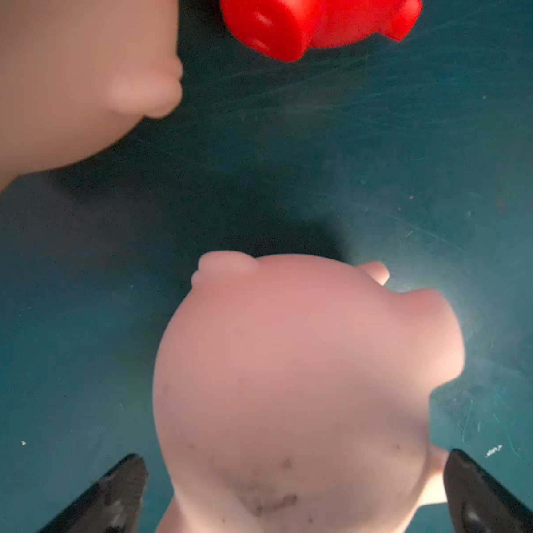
1. What about the peach piggy bank at pixel column 301, row 363, within 0.02 m of the jaw tips?
No.
2. What about the red piggy bank at pixel column 277, row 26, within 0.08 m of the jaw tips?
No.
